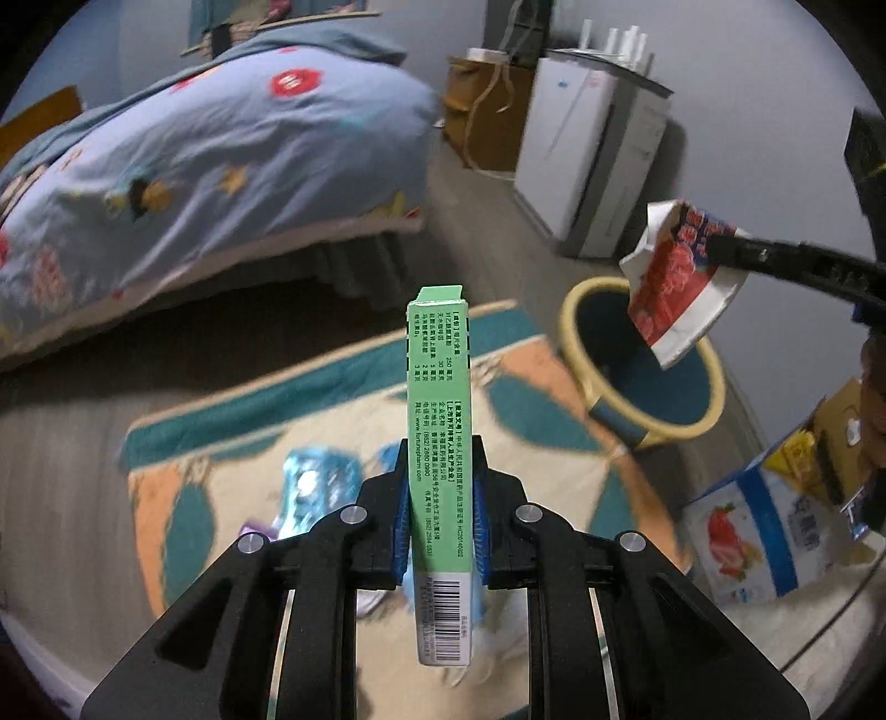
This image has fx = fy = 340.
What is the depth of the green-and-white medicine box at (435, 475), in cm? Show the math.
Physical size ≈ 1.7 cm
Edges: (409, 476), (472, 475)
Size in the image = √((472 − 409)² + (476 − 475)²) = 63 px
Distance = focal length × physical size / size in the image = 340 × 1.7 / 63 = 9.2 cm
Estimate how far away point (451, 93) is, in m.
1.240
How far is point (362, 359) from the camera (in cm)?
35.4
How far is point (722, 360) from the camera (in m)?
0.653
